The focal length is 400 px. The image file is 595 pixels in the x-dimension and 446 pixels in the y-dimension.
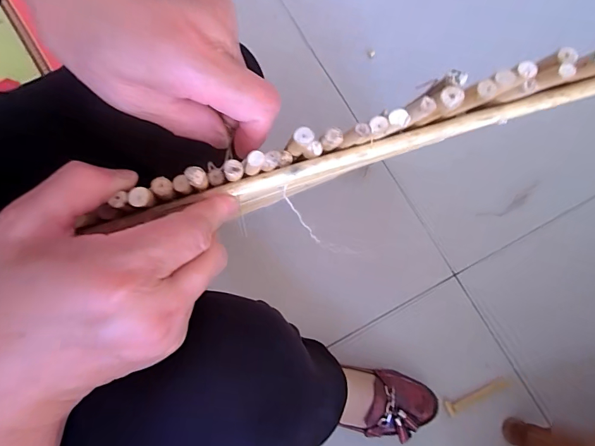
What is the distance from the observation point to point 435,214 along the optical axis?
28.04 inches

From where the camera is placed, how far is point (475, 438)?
0.610 m

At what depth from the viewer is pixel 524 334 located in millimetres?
660

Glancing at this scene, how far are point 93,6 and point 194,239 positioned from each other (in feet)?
0.327

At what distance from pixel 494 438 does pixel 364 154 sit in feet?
1.929

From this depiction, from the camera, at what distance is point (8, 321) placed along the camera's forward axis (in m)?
0.149

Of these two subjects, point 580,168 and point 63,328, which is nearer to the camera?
point 63,328

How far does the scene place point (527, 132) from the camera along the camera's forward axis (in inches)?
28.08

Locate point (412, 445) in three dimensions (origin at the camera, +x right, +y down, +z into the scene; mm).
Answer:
(178, 343, 618)

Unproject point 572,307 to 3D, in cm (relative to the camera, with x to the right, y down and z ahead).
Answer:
(47.3, 14.6, 68.7)

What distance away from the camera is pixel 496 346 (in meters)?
0.643

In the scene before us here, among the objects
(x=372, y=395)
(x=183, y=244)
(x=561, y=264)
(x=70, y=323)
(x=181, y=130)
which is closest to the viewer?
(x=70, y=323)

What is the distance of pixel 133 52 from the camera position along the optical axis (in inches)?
6.44

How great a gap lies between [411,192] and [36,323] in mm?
654

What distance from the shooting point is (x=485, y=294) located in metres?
0.669

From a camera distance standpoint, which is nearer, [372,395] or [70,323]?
[70,323]

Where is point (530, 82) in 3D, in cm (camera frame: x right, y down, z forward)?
(12.4, -7.5, 21.2)

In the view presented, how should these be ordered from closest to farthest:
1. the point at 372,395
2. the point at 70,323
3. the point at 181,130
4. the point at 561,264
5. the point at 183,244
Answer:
the point at 70,323 < the point at 183,244 < the point at 181,130 < the point at 372,395 < the point at 561,264

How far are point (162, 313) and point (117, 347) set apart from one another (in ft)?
0.071

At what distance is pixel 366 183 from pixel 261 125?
21.19 inches

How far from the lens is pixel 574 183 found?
0.705m

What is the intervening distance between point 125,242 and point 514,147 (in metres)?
0.737

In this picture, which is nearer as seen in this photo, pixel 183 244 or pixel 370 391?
pixel 183 244
